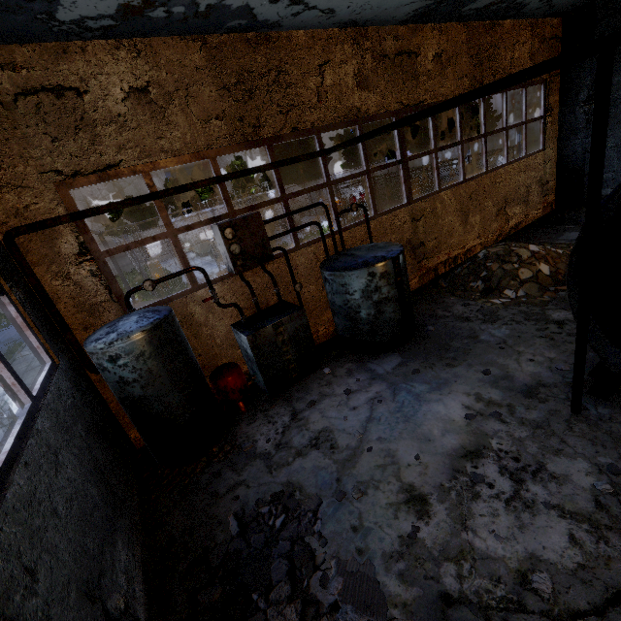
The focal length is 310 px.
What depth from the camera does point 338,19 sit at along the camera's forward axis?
6.57 meters

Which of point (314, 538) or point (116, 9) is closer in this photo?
point (314, 538)

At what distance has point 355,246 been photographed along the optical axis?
27.0 ft

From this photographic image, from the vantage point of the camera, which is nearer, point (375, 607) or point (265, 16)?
point (375, 607)

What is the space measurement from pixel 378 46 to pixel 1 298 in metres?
9.22

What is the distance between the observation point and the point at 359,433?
528cm

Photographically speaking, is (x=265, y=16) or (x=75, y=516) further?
(x=265, y=16)

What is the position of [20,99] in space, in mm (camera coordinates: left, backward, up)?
(4296, -4605, 3130)

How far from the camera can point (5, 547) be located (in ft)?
6.75

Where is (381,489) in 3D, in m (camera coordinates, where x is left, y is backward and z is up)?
(-0.99, -4.31, -2.49)

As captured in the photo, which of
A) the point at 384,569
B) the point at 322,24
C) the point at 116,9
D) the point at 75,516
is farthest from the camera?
the point at 322,24

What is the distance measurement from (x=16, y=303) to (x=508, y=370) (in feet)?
26.0

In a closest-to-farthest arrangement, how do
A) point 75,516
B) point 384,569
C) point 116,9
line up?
point 75,516 → point 384,569 → point 116,9

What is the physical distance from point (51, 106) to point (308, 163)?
35.6m

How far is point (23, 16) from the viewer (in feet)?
13.1

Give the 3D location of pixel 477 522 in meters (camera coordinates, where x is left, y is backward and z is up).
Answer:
(-1.96, -3.64, -2.49)

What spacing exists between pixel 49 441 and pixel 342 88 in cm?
848

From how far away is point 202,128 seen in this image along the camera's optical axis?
593cm

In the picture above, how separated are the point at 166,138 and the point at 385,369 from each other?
622 cm

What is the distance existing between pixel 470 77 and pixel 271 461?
1190 centimetres

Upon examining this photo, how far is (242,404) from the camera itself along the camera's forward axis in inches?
262

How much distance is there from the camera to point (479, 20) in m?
9.17

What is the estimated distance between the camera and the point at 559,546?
128 inches
